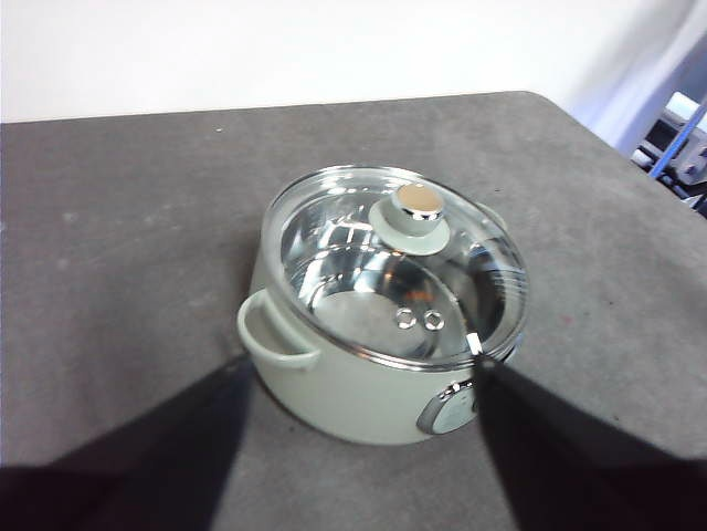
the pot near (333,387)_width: 223 mm.
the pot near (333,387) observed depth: 378 mm.
